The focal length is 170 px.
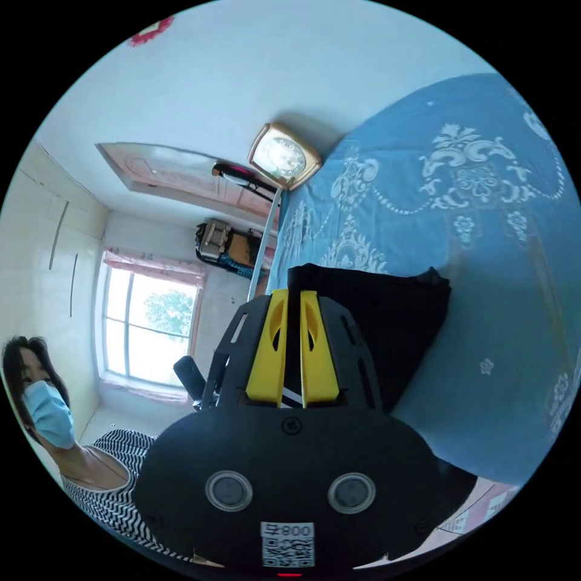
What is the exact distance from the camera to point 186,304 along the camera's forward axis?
2946 millimetres

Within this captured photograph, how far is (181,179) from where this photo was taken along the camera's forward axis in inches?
51.98

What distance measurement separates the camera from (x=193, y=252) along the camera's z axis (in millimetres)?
2743

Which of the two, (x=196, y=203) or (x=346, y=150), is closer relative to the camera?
(x=346, y=150)

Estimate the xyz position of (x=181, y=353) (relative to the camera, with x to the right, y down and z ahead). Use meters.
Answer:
(-2.306, 1.217, 2.966)

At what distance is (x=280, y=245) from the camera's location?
1.013 m

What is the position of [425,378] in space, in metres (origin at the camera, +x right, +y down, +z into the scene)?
(0.236, 0.149, 0.224)

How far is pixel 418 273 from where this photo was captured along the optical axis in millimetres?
291

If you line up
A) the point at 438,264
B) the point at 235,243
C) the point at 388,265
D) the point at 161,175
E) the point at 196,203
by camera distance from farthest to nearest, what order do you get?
1. the point at 235,243
2. the point at 196,203
3. the point at 161,175
4. the point at 388,265
5. the point at 438,264

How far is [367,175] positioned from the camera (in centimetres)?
45.5

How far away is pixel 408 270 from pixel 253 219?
2.177 meters

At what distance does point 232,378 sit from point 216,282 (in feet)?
10.917

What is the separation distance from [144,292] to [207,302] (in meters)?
1.337

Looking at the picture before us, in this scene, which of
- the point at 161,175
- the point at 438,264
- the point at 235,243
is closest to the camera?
the point at 438,264

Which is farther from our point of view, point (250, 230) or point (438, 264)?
point (250, 230)

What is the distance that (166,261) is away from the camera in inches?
99.14

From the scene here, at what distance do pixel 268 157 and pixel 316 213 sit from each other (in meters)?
0.552

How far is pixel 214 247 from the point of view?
2.186 metres

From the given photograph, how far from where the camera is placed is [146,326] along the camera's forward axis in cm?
263.2

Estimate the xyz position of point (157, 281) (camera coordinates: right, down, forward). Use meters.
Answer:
(-2.576, -0.254, 2.628)

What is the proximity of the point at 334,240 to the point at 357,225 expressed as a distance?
0.346 ft

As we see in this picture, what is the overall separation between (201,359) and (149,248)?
7.877ft

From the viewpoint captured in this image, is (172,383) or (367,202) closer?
(367,202)
